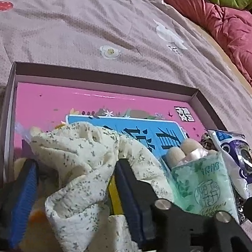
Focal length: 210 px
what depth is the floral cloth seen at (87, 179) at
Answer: 10.1 centimeters
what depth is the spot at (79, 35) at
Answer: 33.7 centimeters
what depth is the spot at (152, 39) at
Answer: 46.2 centimeters
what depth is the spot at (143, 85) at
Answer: 30.6 centimeters
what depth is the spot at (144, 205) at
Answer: 8.2 centimeters
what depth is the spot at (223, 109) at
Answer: 40.0 centimeters
